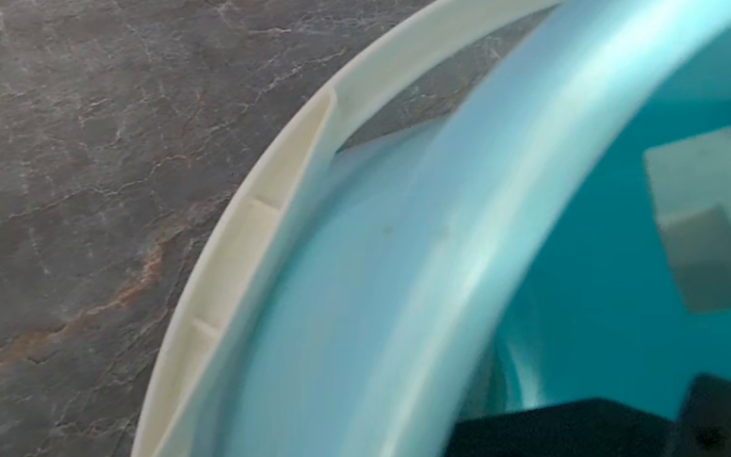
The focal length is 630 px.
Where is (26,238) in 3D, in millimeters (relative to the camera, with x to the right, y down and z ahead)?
(-153, 4, 270)

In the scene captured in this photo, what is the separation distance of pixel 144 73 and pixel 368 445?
0.285 m

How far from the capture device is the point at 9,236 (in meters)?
0.268

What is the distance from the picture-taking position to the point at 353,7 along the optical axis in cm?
36.5

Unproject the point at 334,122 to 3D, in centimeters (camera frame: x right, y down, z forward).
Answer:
(-0.7, -2.1, 13.1)

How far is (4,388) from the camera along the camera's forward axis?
251 mm

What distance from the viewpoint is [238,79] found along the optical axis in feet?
1.073

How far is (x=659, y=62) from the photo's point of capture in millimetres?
77

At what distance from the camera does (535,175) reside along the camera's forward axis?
0.074m

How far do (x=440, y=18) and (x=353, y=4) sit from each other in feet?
0.819

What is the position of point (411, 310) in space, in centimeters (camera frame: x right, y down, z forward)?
(0.4, 0.8, 7.1)

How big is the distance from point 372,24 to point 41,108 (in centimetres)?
18.7

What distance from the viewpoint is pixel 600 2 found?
7.9cm

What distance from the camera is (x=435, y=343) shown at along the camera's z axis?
7.0cm

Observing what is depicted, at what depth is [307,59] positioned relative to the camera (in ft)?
1.130
